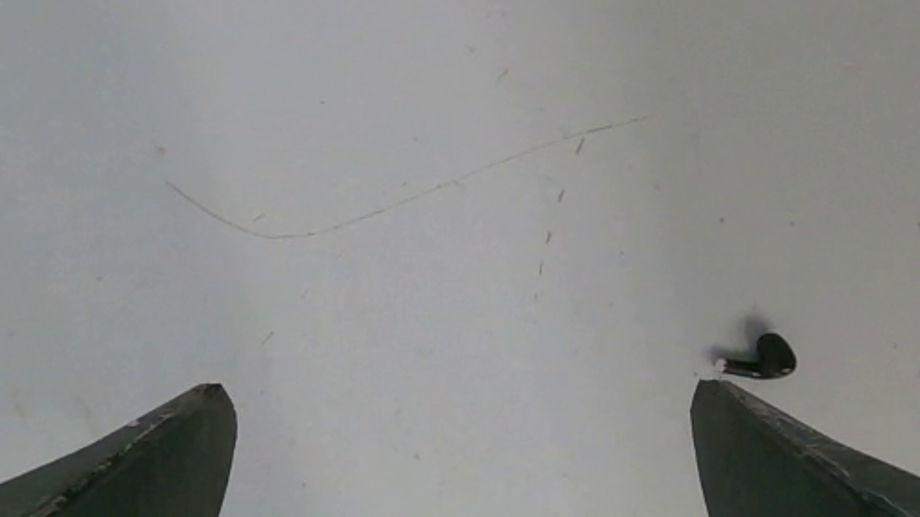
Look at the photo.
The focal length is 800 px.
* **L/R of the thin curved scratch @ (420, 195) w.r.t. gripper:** left
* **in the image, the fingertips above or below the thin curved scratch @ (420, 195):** below
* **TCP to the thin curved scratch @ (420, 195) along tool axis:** 11.9 cm
